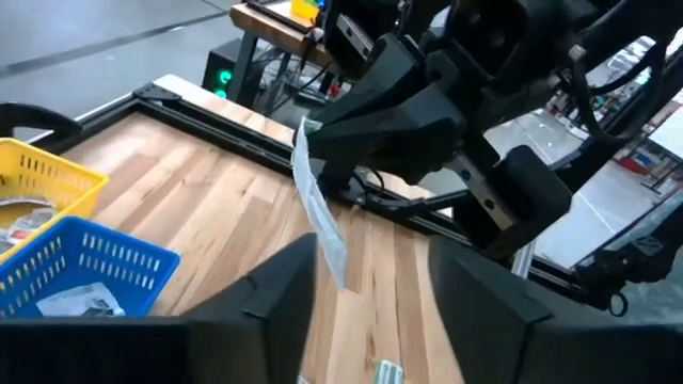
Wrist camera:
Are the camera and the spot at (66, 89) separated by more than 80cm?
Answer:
Yes.
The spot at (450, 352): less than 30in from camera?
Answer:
Yes.
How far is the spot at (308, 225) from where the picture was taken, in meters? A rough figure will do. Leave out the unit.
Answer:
0.55
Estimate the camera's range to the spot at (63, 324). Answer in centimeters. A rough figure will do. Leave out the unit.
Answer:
3
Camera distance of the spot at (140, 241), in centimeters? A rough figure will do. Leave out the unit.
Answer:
33
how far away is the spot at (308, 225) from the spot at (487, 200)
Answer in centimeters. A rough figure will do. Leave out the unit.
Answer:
39
